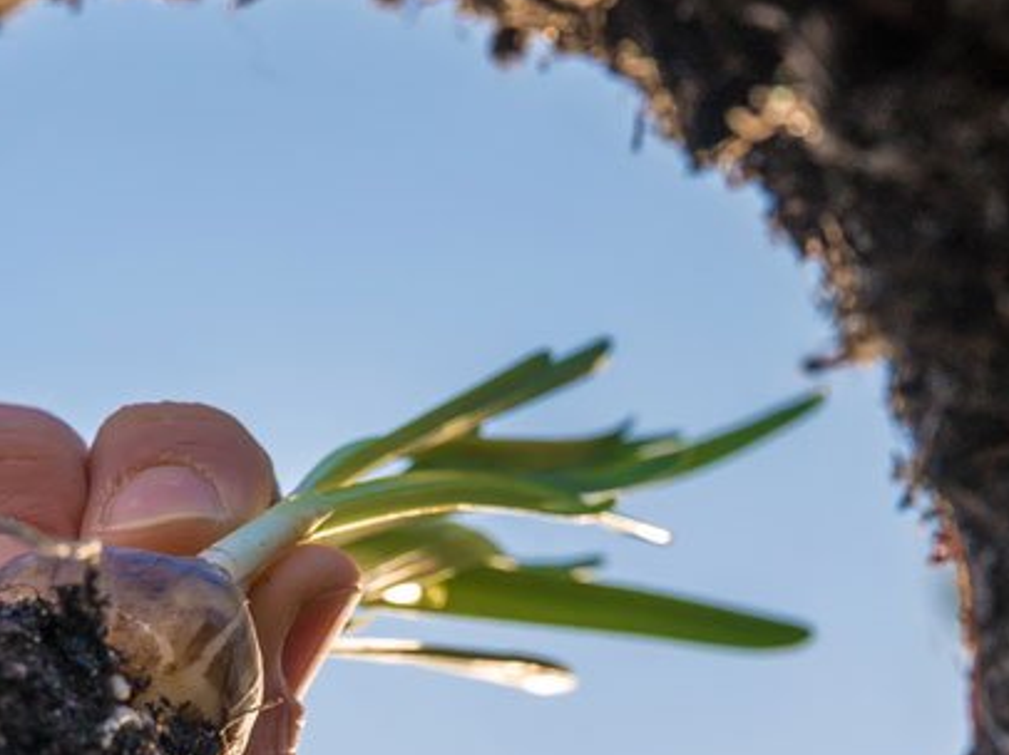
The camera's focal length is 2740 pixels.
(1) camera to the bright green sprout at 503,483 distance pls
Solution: 36.6 cm
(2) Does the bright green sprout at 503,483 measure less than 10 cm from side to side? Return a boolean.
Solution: true
